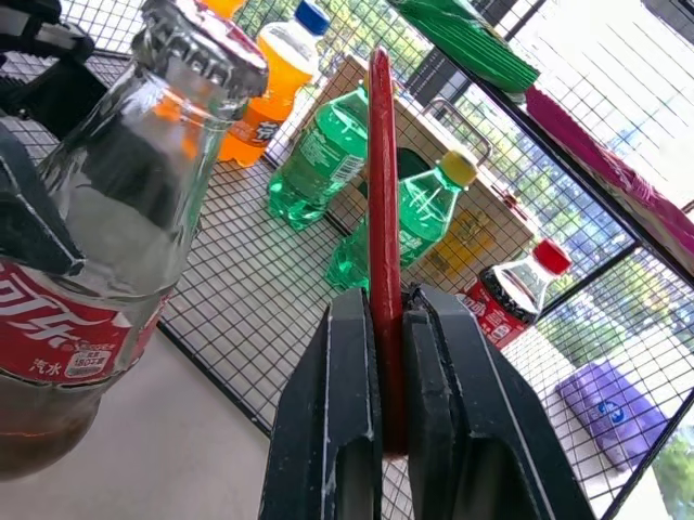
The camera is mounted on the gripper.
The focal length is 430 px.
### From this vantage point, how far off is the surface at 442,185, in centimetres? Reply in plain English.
The camera sees the surface at 442,185 at a depth of 33.0 cm.

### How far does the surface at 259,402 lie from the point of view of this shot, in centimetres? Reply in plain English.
From where the picture was taken, the surface at 259,402 is about 24.8 cm away.

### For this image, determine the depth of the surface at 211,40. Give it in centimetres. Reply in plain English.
The surface at 211,40 sits 10.9 cm from the camera.

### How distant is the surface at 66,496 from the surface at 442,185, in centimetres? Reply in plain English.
Going straight from the surface at 442,185 to the surface at 66,496 covers 28.8 cm.

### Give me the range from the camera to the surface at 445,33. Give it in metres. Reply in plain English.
The estimated depth of the surface at 445,33 from the camera is 0.195 m.

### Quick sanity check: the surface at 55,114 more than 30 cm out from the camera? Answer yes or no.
No.

